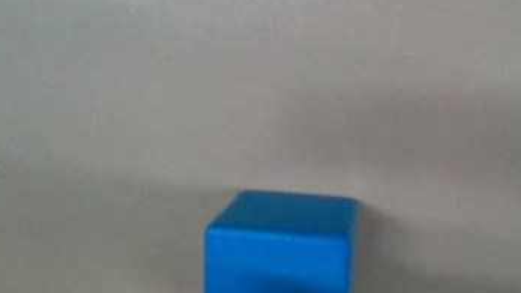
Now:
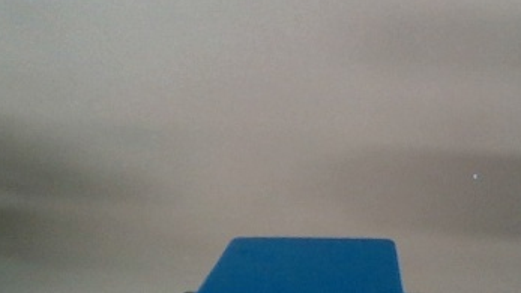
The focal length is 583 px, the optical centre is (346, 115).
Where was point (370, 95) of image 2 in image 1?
[160, 241]
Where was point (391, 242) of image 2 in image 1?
moved
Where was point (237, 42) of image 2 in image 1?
out of view
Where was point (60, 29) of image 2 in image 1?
out of view
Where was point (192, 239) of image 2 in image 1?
out of view
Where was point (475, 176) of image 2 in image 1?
out of view
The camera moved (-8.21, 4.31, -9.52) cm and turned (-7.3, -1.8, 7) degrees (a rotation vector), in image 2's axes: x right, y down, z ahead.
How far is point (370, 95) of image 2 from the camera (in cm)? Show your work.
In image 1: (160, 241)
Lens distortion: small
Corrected for the turn = (160, 241) rotated by (7.3, 1.8, -7) degrees = (195, 184)
Disparity in x = 195 - 370 = -175 px
Pixels from centre = 195 - 346 = -151 px
Depth = (focal length * move right - pixels from centre * move ahead) / disparity = (583 * (-8.21) - (-151) * (-9.52)) / (-175) = (-4786.43 - 1437.52) / (-175) = -6223.95 / (-175) = 35.6 cm
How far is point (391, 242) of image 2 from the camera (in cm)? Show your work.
In image 1: it moved, so can't triangulate
Estimated depth: about 17.8 cm
